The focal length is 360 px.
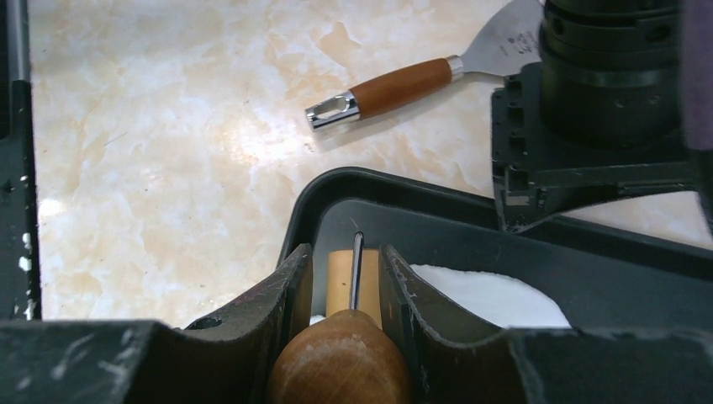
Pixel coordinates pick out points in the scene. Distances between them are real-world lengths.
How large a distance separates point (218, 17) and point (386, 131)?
6.76 inches

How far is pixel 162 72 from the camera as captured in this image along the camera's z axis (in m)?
0.287

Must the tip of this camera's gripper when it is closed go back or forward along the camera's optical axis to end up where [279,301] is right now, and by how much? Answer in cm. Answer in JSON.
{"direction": "back", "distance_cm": 6.3}

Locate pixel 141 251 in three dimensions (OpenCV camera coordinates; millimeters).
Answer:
(-151, 33, 253)

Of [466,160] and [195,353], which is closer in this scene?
[195,353]

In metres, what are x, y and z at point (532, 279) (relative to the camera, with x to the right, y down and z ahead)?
(0.122, 0.052, 0.251)

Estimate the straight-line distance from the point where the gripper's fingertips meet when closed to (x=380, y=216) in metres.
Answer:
0.114

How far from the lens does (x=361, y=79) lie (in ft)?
0.940

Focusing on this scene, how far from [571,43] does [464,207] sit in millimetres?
139

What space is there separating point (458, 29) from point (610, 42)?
0.671 ft

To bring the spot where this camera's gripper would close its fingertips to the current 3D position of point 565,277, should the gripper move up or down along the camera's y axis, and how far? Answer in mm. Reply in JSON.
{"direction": "down", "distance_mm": 30}

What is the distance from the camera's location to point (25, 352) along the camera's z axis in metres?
0.032

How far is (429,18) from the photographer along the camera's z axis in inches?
11.83

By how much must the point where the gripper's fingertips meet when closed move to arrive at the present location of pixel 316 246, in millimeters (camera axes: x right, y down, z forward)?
(-24, 9, 105)

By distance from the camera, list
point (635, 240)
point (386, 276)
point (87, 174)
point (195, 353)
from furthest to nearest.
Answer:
point (87, 174)
point (635, 240)
point (386, 276)
point (195, 353)

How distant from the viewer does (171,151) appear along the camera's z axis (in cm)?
27.1

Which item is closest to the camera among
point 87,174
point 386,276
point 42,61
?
point 386,276

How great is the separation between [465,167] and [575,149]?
11.9cm

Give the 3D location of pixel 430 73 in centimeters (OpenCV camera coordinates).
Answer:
(5.4, -9.6, 26.5)

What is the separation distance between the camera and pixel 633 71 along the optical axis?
119 mm

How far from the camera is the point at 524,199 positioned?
0.528ft

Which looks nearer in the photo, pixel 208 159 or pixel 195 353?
pixel 195 353

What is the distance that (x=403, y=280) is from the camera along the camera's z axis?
10.5cm

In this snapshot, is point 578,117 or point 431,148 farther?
point 431,148

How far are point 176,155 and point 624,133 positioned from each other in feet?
0.894

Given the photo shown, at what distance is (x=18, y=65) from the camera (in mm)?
286

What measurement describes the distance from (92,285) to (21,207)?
8.1cm
